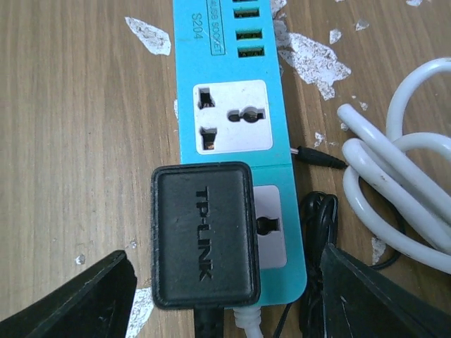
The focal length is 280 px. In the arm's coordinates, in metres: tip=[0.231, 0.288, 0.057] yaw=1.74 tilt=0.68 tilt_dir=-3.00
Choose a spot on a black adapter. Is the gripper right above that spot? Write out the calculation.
Black adapter: at (206, 271)
Going straight down, the gripper lands at: (228, 264)
Gap right in the picture ≈ -0.006 m
Gap up in the picture ≈ 0.001 m
Picture right, in the arm's axes = (cos(yaw), sin(yaw)) = (cos(1.74), sin(1.74)) = (-0.168, 0.986)
Picture up, in the arm's axes = (-sin(yaw), cos(yaw)) = (-0.986, -0.168)
Move = gap right * picture right + gap up * picture up = -0.006 * (-0.168, 0.986) + 0.001 * (-0.986, -0.168) = (0.000, -0.006) m
Target = tip + move = (0.231, 0.288) + (0.000, -0.006) = (0.231, 0.282) m
Distance to move = sqrt(0.000^2 + (-0.006)^2) = 0.006 m
Lined up (within 0.02 m)? 0.006 < 0.02, so yes
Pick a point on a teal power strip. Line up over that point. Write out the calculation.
Teal power strip: at (232, 120)
Going straight down, the gripper lands at: (228, 264)
Gap right in the picture ≈ 0.003 m
Gap up in the picture ≈ 0.060 m
Picture right, in the arm's axes = (cos(yaw), sin(yaw)) = (cos(1.74), sin(1.74)) = (-0.168, 0.986)
Picture up, in the arm's axes = (-sin(yaw), cos(yaw)) = (-0.986, -0.168)
Move = gap right * picture right + gap up * picture up = 0.003 * (-0.168, 0.986) + 0.060 * (-0.986, -0.168) = (-0.060, -0.007) m
Target = tip + move = (0.231, 0.288) + (-0.060, -0.007) = (0.171, 0.281) m
Distance to move = sqrt((-0.060)^2 + (-0.007)^2) = 0.060 m
Lined up already (within 0.02 m)? 0.060 >= 0.02, so no
